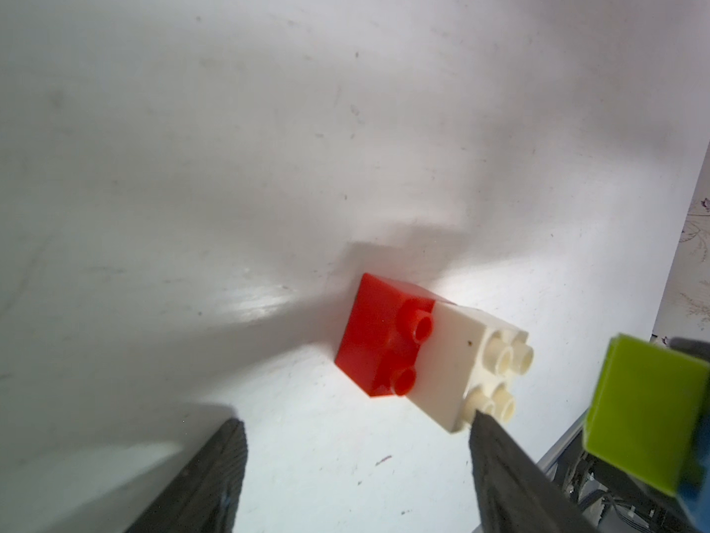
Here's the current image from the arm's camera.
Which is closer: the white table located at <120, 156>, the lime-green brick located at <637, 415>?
The nearer one is the white table.
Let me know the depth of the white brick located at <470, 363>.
The camera is 9.5 centimeters from the white brick located at <470, 363>.
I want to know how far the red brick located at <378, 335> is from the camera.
10.2 centimeters from the camera.
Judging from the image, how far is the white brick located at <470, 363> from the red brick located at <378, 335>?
Estimated: 2.7 centimeters.
